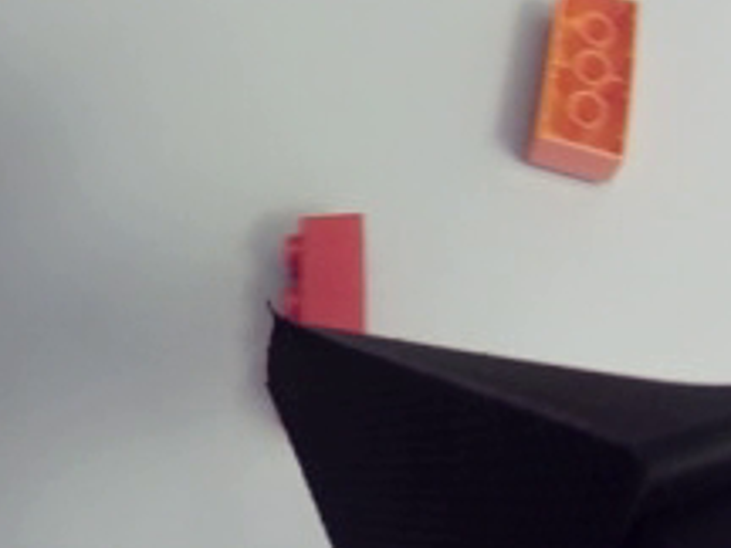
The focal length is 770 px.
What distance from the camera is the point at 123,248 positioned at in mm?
254

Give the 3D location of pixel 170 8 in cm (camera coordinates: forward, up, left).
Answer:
(28.2, 10.4, 7.3)

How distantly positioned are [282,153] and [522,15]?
0.107m

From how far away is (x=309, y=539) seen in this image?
0.228m

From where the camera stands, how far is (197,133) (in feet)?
0.873

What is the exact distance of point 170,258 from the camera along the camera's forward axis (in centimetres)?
25.3

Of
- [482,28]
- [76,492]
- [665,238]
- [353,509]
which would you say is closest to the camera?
[353,509]

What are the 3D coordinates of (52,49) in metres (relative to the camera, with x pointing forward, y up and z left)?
(0.278, 0.090, 0.122)

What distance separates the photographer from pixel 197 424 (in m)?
0.237

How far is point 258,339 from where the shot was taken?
0.806 ft

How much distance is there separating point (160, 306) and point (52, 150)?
2.98 inches

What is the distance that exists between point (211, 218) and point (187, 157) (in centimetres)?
2.5

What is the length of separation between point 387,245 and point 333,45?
0.258 feet

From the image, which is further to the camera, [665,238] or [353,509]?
[665,238]

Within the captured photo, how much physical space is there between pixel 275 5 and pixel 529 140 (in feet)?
0.358

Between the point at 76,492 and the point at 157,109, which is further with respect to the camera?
the point at 157,109

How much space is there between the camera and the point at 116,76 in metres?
0.274

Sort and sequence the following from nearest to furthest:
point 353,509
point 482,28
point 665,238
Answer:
1. point 353,509
2. point 665,238
3. point 482,28

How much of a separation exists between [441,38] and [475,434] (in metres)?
0.224

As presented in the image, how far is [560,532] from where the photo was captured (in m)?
0.064

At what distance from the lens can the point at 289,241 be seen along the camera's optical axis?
0.226 metres

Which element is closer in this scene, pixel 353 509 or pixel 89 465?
pixel 353 509

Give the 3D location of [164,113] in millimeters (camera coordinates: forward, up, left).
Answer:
(269, 58, 73)
